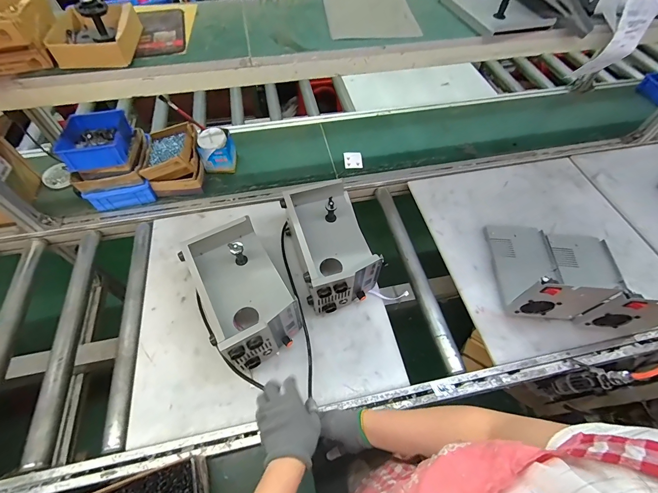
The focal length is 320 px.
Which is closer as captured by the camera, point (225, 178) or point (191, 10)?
point (191, 10)

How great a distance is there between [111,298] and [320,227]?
969mm

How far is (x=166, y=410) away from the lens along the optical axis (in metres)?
0.662

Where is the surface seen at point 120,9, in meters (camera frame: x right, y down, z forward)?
(-0.445, -0.508, 0.675)

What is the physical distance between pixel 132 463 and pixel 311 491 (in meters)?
0.349

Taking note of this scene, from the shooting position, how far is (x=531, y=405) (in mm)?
1268

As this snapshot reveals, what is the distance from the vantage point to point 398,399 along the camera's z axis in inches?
26.89

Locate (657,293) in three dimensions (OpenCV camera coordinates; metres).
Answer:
(0.837, 0.121, 0.806)

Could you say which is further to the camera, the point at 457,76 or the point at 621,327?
the point at 457,76

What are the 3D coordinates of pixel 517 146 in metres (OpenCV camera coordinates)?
(0.684, -0.363, 1.148)

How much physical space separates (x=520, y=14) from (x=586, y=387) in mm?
888

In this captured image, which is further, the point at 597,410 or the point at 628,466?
the point at 597,410

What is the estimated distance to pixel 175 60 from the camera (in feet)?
2.184

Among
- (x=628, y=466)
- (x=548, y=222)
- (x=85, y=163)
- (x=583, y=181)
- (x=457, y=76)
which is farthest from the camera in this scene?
(x=457, y=76)

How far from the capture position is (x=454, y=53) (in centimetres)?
73.1

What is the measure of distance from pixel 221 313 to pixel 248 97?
65.81 inches

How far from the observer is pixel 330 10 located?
79.9cm

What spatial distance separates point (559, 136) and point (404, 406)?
1.153m

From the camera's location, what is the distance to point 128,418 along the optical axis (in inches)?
26.60

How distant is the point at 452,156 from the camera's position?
109.5 cm

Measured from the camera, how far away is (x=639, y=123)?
3.702ft

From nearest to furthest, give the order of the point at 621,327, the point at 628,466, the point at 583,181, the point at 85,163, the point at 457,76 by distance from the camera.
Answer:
1. the point at 628,466
2. the point at 621,327
3. the point at 85,163
4. the point at 583,181
5. the point at 457,76

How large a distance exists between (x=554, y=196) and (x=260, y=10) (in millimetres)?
1021
